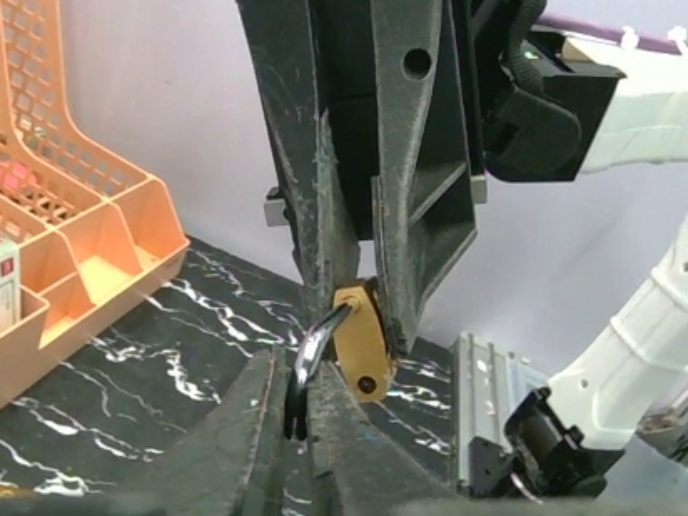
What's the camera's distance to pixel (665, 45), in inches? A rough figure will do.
15

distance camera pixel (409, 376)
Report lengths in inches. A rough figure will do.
32

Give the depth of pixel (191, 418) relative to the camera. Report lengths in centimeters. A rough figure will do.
62

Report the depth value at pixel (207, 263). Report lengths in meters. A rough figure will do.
0.83

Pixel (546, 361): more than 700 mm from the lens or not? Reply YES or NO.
YES

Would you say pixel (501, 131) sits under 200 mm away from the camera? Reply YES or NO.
NO

